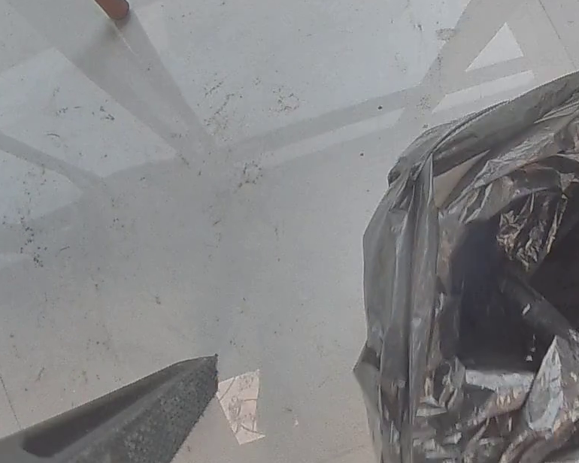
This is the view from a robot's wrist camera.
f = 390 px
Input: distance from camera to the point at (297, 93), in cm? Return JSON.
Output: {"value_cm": 42.0}
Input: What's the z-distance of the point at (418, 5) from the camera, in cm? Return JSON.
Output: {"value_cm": 42.3}
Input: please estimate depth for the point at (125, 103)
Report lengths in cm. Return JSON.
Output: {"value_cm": 42.7}
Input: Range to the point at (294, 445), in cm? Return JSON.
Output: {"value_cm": 39.9}
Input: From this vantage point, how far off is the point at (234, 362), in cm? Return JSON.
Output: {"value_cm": 40.6}
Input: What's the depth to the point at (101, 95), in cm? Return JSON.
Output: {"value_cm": 42.9}
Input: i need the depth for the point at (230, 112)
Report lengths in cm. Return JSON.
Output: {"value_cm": 42.1}
